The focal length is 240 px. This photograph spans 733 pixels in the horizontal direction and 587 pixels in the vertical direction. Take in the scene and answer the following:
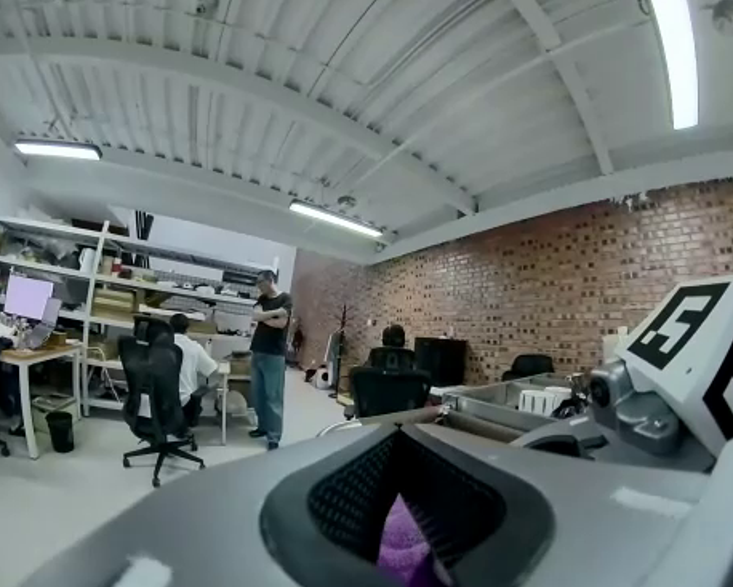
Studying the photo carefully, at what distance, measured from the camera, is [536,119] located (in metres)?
1.615

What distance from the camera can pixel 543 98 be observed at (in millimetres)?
1393

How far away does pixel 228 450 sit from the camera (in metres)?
1.953

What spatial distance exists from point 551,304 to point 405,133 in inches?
92.94

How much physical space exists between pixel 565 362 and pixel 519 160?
2214mm

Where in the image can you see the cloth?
[402,541]

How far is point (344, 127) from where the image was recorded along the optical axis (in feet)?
7.107

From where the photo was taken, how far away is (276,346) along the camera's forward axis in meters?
2.170

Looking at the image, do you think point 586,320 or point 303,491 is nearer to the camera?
point 303,491

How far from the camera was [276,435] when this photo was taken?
213.3 cm

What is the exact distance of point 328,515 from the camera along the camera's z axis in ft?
0.195

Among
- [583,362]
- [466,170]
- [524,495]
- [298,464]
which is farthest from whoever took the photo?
[466,170]

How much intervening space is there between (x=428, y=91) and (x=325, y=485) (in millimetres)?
2548

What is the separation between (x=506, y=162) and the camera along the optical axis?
225.5 centimetres

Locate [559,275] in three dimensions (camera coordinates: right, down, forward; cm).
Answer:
(198.8, -20.0, 203.1)

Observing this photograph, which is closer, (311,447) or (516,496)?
(516,496)

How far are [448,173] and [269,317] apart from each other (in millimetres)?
2608

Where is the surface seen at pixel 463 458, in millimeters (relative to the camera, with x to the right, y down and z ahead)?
(31, 56, 66)
